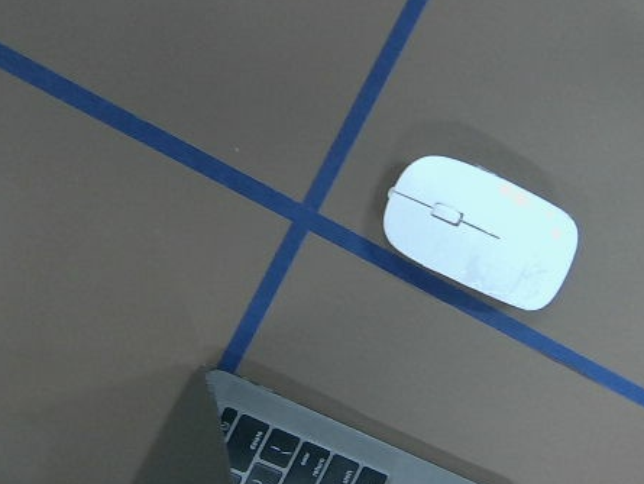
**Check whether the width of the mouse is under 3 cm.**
No.

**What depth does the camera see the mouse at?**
Roughly 34.8 cm.

